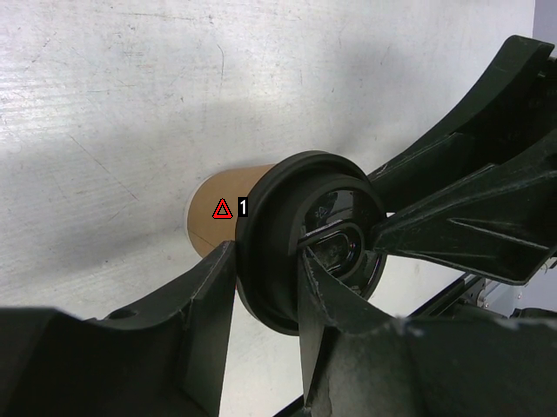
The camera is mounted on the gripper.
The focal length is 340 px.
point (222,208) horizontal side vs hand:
Left
